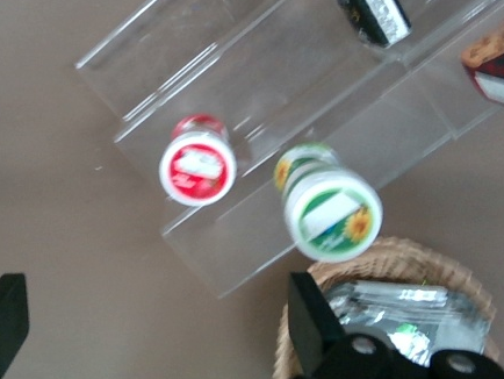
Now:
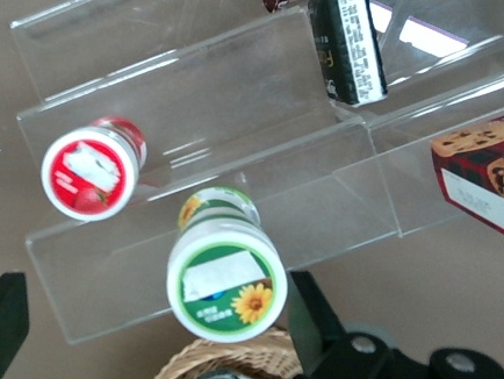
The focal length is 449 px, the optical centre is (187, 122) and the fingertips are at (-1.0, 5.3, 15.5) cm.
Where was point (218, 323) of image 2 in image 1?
[336, 249]
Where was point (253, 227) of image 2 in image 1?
[340, 172]
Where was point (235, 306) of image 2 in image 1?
[344, 233]
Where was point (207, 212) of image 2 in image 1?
[299, 171]
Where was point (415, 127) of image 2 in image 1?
[443, 44]
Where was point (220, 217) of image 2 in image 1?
[312, 173]
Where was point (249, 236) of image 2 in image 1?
[339, 180]
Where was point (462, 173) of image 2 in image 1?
[491, 78]
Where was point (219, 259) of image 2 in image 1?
[324, 204]
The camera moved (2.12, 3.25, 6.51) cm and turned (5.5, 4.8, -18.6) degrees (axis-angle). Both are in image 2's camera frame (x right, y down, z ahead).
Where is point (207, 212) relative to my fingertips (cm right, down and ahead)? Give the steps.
In image 1: (299, 171)
Lens distortion: small
With the camera's turn undone = (299, 171) rotated by (-5.5, -4.8, 18.6) degrees = (234, 241)
Shift in y = 241 − 212 = 29 px
Pixels from centre = 241 − 122 = 119 px
Depth = (focal length × move down − pixels from centre × move ahead) / shift = (449 × 3.25 − 119 × 6.51) / 29 = (1459.25 − 774.69) / 29 = 684.56 / 29 = 23.6 cm
Right of the camera = (x − centre x) × depth / focal length = (207 − 187) × 23.6 / 449 = 1.1 cm
Down from the camera = (y − centre y) × depth / focal length = (212 − 122) × 23.6 / 449 = 4.7 cm
From the fingertips = (right, down, depth) − fingertips = (1.1, 4.7, 23.6) − (-1.0, 5.3, 15.5) = (2.1, -0.6, 8.1) cm
Between the fingers? no
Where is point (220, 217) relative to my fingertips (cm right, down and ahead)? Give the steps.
In image 1: (312, 173)
Lens distortion: small
With the camera's turn undone = (312, 173) rotated by (-5.5, -4.8, 18.6) degrees = (245, 247)
Shift in y = 247 − 217 = 30 px
Pixels from centre = 247 − 122 = 125 px
Depth = (focal length × move down − pixels from centre × move ahead) / shift = (449 × 3.25 − 125 × 6.51) / 30 = (1459.25 − 813.75) / 30 = 645.5 / 30 = 21.5 cm
Right of the camera = (x − centre x) × depth / focal length = (220 − 187) × 21.5 / 449 = 1.6 cm
Down from the camera = (y − centre y) × depth / focal length = (217 − 122) × 21.5 / 449 = 4.5 cm
From the fingertips = (right, down, depth) − fingertips = (1.6, 4.5, 21.5) − (-1.0, 5.3, 15.5) = (2.6, -0.8, 6.0) cm
Between the fingers? no
